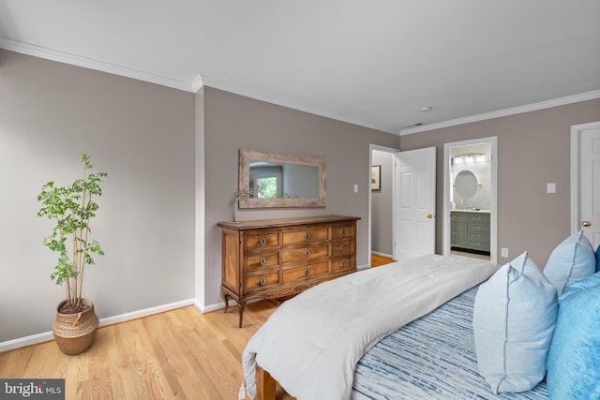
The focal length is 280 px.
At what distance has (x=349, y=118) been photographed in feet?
14.2

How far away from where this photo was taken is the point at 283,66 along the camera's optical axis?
2652 mm

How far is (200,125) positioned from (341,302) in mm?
2394

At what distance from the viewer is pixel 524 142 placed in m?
3.80

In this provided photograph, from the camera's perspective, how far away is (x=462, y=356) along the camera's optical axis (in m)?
1.05

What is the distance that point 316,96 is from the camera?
3414 millimetres

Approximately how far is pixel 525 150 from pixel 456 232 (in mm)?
2580

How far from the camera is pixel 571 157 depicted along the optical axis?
344 centimetres

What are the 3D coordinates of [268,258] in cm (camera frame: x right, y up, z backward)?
(-32, -58, -280)

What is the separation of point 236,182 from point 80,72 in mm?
1687

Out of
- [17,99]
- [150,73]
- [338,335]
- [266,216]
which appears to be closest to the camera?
[338,335]

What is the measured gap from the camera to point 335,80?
2957mm

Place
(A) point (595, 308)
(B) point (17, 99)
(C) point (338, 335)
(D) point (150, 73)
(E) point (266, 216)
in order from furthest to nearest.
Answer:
(E) point (266, 216) > (D) point (150, 73) > (B) point (17, 99) > (C) point (338, 335) > (A) point (595, 308)

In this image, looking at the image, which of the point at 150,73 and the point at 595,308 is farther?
the point at 150,73

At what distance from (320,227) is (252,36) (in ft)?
6.49

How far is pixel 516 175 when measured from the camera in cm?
388

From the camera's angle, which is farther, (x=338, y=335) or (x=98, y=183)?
(x=98, y=183)

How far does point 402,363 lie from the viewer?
104 cm

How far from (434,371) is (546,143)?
4039 millimetres

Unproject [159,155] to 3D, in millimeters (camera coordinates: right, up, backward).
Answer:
(-1437, 461, -2861)

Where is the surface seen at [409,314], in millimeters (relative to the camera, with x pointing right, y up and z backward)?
(522, -547, -1334)

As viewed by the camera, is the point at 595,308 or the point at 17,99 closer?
the point at 595,308

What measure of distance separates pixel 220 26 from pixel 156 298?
2.60 metres
